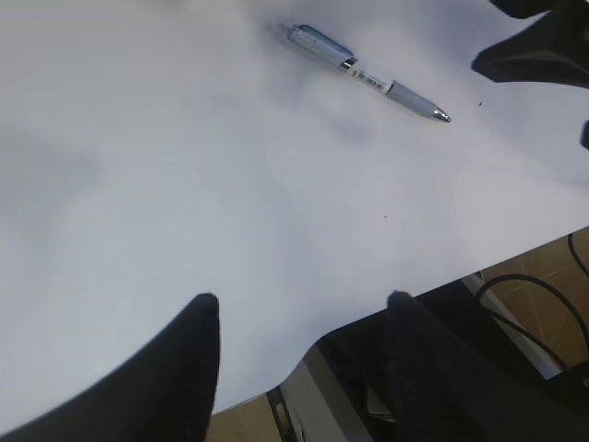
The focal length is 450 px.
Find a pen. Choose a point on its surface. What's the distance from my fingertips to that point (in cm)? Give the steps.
Where the fingertips would meet: at (303, 325), depth ≈ 12.0 cm
Pen: at (304, 36), depth ≈ 32.8 cm
Forward = object depth − fingertip depth = 32.8 − 12.0 = 20.8 cm
Right of the fingertips ≈ 0.4 cm
Down from the fingertips ≈ -15.4 cm
Straight-line distance = √(forward² + right² + down²) = √(20.8² + 0.4² + (-15.4)²) = 25.9 cm
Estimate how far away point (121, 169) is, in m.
0.32
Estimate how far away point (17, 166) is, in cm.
30.7
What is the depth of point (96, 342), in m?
0.33
